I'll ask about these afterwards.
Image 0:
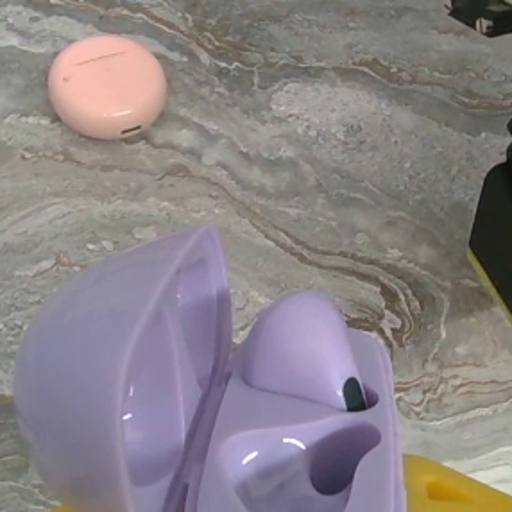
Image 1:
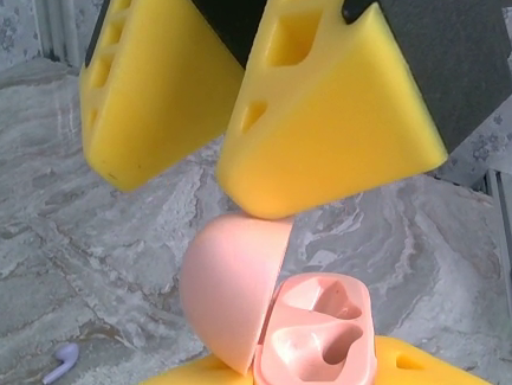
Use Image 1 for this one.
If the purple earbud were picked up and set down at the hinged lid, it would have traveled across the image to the right.
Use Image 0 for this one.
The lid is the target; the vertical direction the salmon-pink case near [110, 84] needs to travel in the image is down.
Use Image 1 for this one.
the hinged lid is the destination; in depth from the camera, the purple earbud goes closer
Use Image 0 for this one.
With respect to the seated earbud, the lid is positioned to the left in the frame.
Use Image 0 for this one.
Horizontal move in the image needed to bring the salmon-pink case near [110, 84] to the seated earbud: right.
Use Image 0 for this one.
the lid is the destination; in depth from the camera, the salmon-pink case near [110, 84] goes closer
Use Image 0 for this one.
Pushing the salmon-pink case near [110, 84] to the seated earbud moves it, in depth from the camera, closer
